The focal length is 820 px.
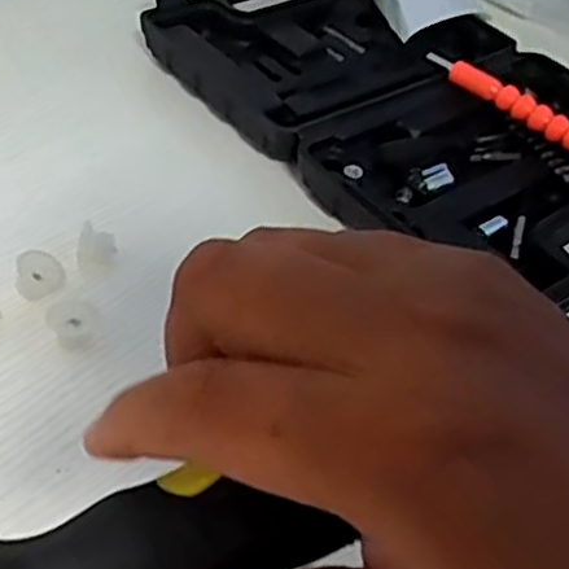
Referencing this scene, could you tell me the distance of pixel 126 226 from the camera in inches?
17.50

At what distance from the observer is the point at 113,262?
42.8 centimetres

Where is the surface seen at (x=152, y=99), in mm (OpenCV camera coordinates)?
(-87, -122, 534)

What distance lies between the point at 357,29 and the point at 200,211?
0.251m

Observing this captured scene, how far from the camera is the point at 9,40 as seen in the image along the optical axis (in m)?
0.586

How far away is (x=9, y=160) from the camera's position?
484 mm

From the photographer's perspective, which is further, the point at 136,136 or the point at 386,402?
the point at 136,136

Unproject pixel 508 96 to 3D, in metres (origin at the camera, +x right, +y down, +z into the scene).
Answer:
(0.134, -0.113, 0.500)

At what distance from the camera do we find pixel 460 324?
145mm

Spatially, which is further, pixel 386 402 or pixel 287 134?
pixel 287 134

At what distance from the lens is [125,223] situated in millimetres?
446

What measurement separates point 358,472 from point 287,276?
0.127ft

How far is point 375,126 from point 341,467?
1.316 feet

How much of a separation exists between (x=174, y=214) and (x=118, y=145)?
76 mm

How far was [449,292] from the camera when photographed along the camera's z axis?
15.1 cm

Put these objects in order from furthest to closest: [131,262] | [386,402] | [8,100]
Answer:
1. [8,100]
2. [131,262]
3. [386,402]

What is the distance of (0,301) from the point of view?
1.322ft

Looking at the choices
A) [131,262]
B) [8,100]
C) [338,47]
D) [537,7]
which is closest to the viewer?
[131,262]

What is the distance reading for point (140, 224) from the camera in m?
0.445

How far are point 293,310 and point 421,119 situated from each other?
1.279ft

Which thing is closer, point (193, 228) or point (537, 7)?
point (193, 228)

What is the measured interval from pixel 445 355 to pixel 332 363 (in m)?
0.019

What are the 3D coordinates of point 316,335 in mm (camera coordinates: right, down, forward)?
(6, 9, 146)
